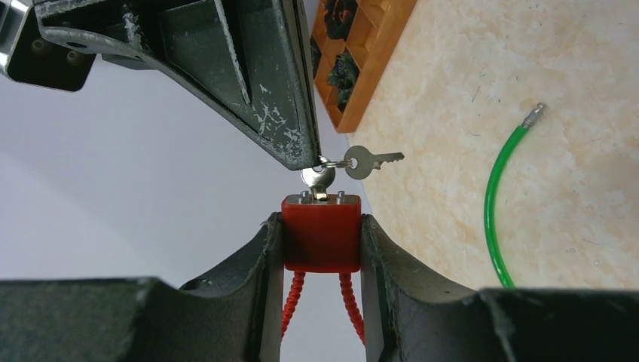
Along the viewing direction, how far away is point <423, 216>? 59.0 centimeters.
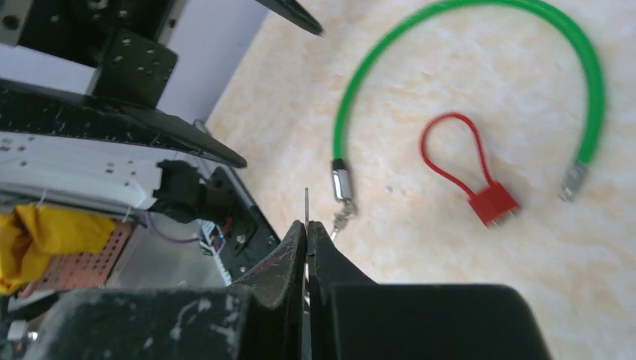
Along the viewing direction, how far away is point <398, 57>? 43.7 centimeters.
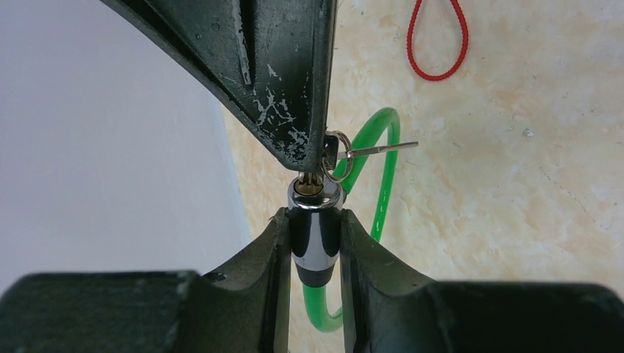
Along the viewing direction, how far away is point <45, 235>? 49.2 centimeters.
